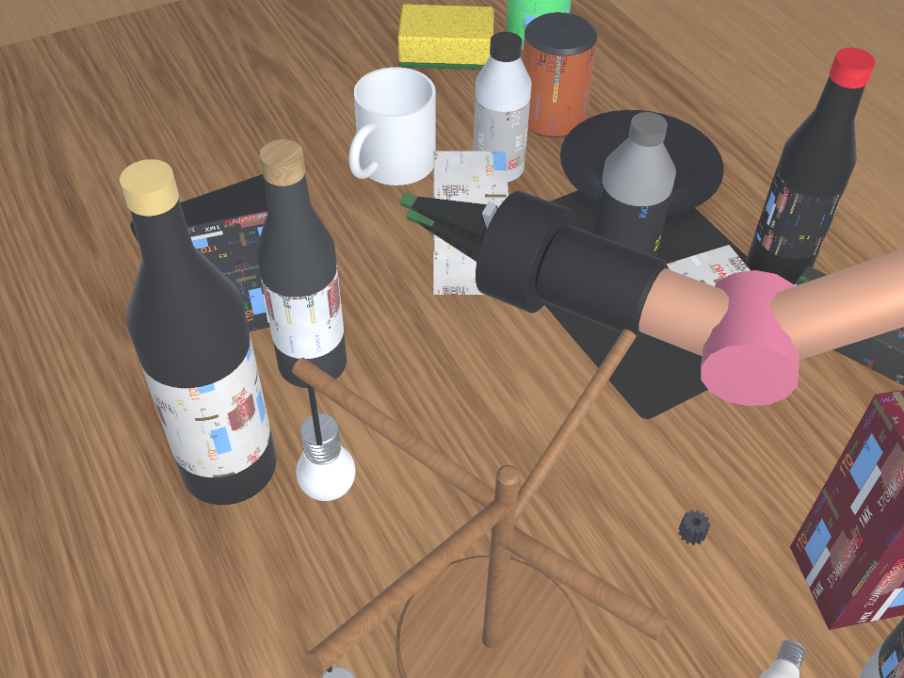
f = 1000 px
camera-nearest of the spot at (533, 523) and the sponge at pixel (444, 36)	The spot at (533, 523)
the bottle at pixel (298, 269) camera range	75cm
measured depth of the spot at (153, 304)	63cm
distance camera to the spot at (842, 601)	69cm
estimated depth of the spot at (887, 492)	62cm
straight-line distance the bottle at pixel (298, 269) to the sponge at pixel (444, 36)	49cm
